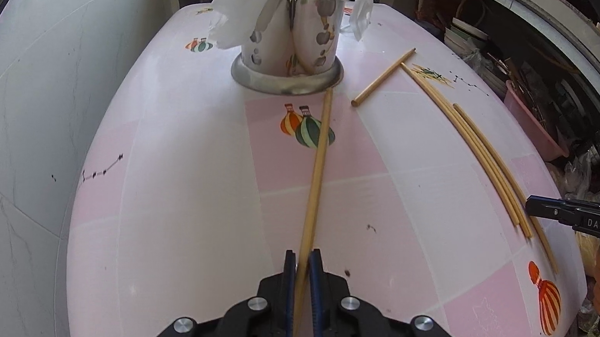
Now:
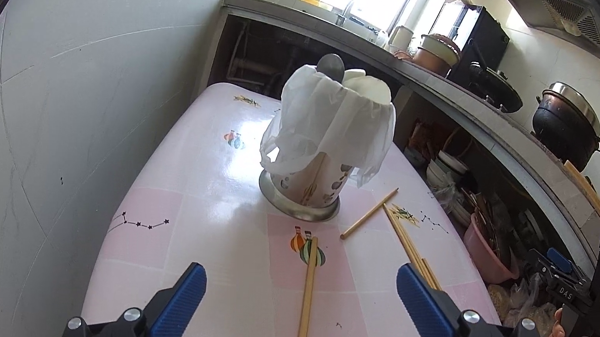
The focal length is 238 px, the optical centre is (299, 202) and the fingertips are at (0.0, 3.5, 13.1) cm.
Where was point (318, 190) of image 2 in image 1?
[303, 52]
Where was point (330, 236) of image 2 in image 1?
[336, 106]
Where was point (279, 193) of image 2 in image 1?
[255, 73]
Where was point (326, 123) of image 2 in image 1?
out of view
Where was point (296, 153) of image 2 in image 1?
[242, 7]
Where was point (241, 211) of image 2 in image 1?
[210, 110]
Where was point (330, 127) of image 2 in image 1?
out of view
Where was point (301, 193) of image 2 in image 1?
[282, 64]
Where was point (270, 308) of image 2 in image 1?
[257, 224]
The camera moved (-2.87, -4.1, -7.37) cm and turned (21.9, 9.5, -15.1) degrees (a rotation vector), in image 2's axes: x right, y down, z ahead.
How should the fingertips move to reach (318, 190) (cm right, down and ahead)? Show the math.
Same point in image 1: (303, 52)
Lens distortion: too large to triangulate
Depth ≈ 28.1 cm
Right of the camera = (x - centre x) * depth / focal length = (318 - 299) * 28.1 / 238 = 2.2 cm
Down from the camera = (y - centre y) * depth / focal length = (190 - 202) * 28.1 / 238 = -1.4 cm
Offset = (right, down, depth) - fingertips = (2.2, -1.4, 28.1) - (0.0, 3.5, 13.1) = (2.2, -4.9, 15.0) cm
Between the fingers? no
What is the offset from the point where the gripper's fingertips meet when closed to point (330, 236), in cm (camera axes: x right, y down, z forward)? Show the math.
Same point in image 1: (336, 106)
Lens distortion: too large to triangulate
Depth ≈ 29.1 cm
Right of the camera = (x - centre x) * depth / focal length = (330 - 299) * 29.1 / 238 = 3.8 cm
Down from the camera = (y - centre y) * depth / focal length = (236 - 202) * 29.1 / 238 = 4.2 cm
Offset = (right, down, depth) - fingertips = (3.8, 4.2, 29.1) - (0.0, 3.5, 13.1) = (3.8, 0.7, 16.0) cm
Between the fingers? no
